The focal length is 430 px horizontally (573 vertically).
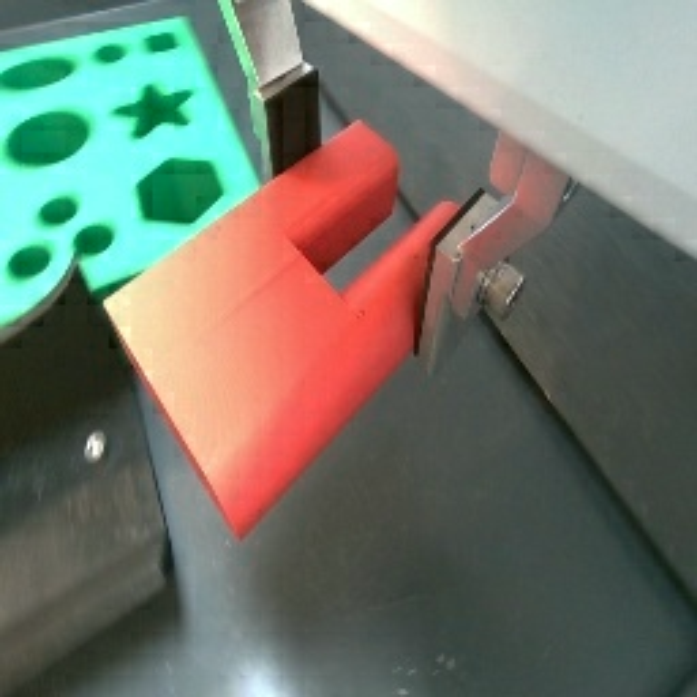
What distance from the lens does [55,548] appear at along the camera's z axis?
0.631 ft

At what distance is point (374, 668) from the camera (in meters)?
0.180

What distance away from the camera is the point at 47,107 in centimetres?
28.8

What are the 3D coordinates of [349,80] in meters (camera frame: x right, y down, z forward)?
(0.008, -0.178, 0.374)

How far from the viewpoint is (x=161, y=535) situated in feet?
0.643

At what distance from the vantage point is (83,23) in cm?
46.6

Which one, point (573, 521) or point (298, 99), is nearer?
point (298, 99)

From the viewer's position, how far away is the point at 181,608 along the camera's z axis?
0.189m

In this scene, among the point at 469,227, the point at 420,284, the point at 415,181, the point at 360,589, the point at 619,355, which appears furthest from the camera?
the point at 415,181

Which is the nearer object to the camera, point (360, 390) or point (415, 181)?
point (360, 390)

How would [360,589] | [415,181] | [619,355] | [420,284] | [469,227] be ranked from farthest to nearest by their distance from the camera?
[415,181], [619,355], [360,589], [420,284], [469,227]

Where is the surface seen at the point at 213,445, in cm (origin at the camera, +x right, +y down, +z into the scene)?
(-3.0, 1.7, 10.2)

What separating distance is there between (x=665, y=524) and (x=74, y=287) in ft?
0.927

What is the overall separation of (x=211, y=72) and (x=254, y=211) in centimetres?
34.9

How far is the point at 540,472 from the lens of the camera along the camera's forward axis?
8.87 inches

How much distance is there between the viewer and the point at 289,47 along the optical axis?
136 mm

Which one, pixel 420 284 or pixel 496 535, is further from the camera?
pixel 496 535

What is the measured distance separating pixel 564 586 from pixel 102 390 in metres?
0.243

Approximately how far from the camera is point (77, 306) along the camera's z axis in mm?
192

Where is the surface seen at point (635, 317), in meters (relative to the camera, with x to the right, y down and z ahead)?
(0.150, -0.012, 0.214)

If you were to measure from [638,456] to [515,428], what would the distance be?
5.7cm

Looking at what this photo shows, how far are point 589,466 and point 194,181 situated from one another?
0.267 metres

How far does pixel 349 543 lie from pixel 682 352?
0.172 metres
